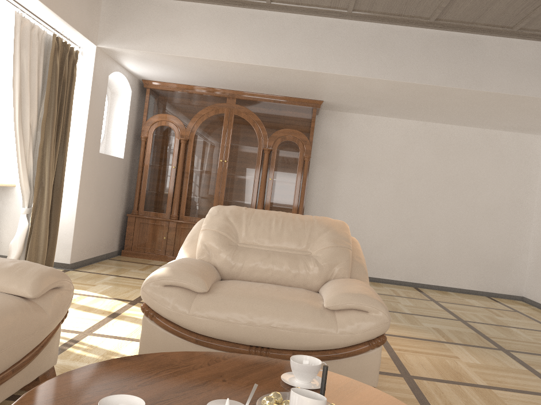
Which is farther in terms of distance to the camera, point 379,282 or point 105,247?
point 379,282

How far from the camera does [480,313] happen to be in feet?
18.4

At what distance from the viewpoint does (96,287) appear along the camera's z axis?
4563 mm

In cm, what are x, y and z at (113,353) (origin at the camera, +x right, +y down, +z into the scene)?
(-88, 85, 288)

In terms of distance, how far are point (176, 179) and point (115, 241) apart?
1094mm

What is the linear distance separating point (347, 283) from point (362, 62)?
9.73 ft

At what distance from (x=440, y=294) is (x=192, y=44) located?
4.38 metres

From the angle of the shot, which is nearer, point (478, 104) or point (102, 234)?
point (478, 104)

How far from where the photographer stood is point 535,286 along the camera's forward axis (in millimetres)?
6689

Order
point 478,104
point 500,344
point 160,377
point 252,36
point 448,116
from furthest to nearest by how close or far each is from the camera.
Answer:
point 448,116
point 478,104
point 252,36
point 500,344
point 160,377

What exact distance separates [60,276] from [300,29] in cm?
372

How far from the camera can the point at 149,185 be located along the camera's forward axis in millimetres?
6649

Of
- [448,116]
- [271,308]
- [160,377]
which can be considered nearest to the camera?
[160,377]

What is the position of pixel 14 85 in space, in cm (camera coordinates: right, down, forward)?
(-209, -96, 417)

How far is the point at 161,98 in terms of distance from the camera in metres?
6.64

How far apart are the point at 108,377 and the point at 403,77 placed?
14.3ft

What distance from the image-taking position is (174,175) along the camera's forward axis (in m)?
6.63

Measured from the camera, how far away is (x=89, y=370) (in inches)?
61.1

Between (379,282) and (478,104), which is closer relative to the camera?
(478,104)

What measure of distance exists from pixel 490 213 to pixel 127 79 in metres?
5.12

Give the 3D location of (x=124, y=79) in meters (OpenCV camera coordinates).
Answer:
(-1.76, -1.49, 6.20)

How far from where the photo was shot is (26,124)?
440 cm

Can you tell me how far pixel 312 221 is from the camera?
10.9ft
